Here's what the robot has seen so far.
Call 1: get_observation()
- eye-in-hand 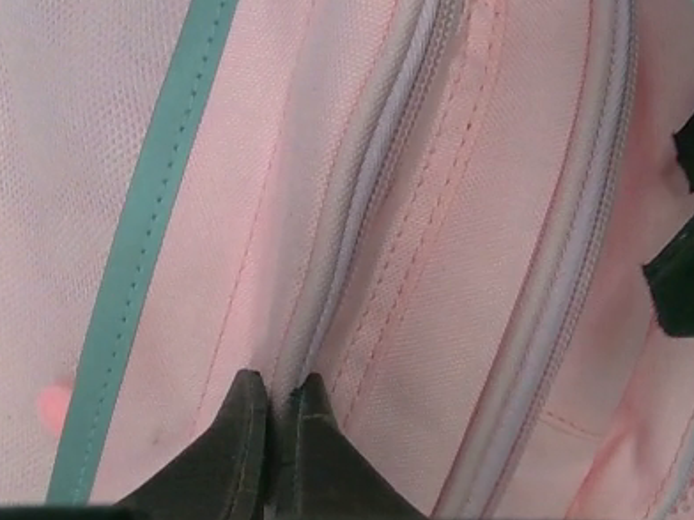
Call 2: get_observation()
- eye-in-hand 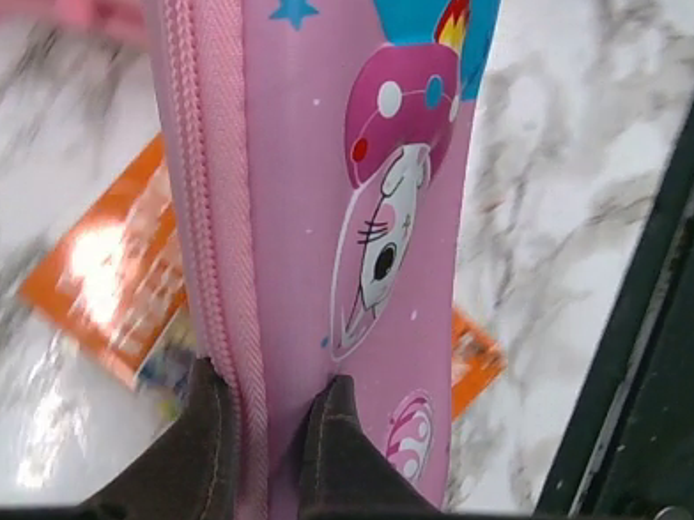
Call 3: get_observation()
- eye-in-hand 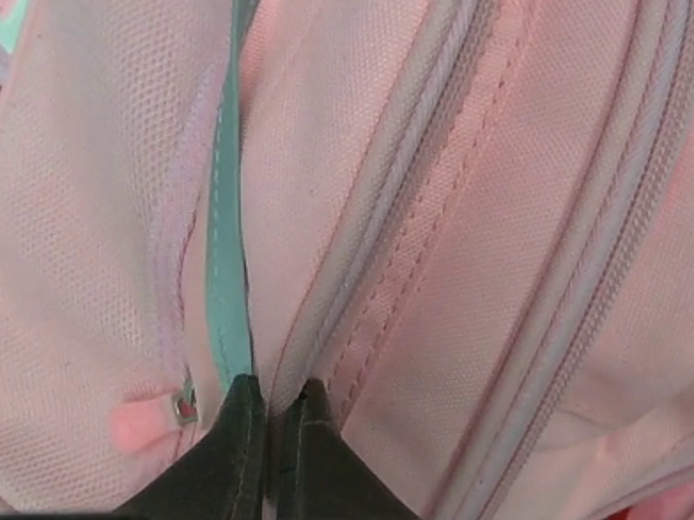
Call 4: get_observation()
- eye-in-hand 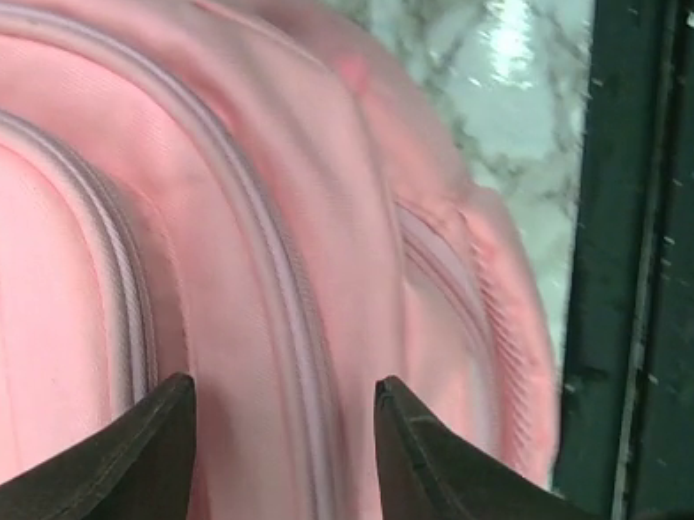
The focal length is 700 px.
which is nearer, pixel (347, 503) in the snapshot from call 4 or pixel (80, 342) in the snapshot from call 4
Pixel (80, 342) in the snapshot from call 4.

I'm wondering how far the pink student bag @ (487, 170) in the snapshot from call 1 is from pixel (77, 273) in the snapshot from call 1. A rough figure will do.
About 10cm.

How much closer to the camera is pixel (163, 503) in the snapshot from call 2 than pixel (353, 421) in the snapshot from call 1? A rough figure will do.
6cm.

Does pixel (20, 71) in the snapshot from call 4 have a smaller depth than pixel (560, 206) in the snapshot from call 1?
No.

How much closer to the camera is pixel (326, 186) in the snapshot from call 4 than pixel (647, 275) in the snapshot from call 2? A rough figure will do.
24cm.

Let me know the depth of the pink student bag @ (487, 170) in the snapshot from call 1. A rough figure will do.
About 14cm.

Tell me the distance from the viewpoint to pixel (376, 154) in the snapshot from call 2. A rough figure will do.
About 12cm.

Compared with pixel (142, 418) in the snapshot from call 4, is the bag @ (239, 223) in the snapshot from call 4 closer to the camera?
No.

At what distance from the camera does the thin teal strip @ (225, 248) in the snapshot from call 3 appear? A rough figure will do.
About 13cm.

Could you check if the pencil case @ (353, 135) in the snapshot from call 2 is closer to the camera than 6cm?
No.

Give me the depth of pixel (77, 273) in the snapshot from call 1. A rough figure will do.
About 16cm.

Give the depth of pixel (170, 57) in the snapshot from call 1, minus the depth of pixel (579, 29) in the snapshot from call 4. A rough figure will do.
-11cm.

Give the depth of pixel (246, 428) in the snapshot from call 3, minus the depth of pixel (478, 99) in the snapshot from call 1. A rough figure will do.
-4cm.

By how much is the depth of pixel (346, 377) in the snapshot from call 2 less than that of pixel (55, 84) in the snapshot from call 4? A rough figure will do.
3cm.

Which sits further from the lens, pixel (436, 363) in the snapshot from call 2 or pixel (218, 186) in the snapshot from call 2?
Pixel (436, 363) in the snapshot from call 2.

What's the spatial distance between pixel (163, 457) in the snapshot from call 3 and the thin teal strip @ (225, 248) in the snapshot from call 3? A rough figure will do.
About 5cm.

